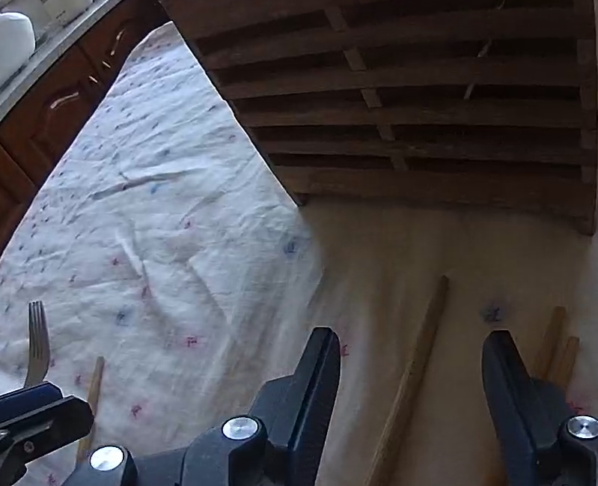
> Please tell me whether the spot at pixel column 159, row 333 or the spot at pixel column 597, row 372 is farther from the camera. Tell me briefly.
The spot at pixel column 159, row 333, I'd say.
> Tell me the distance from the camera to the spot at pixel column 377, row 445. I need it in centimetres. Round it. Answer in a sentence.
It's 14 cm away.
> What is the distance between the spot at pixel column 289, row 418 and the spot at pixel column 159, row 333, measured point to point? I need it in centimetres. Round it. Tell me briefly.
Best guess: 15 cm.
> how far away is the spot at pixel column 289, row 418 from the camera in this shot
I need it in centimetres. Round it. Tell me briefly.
Roughly 9 cm.
